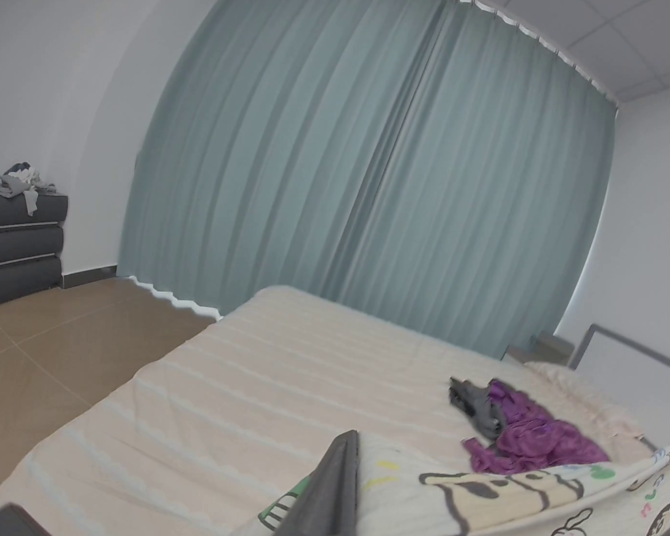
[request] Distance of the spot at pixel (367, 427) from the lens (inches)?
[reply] 16.4 in
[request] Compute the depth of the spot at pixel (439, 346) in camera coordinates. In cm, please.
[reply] 111.0 cm
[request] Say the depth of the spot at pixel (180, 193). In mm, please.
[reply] 1525 mm
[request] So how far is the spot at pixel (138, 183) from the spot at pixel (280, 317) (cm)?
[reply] 156.5 cm
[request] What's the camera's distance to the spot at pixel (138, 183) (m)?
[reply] 1.506 m
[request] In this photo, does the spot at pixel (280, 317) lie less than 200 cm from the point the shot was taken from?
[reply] Yes
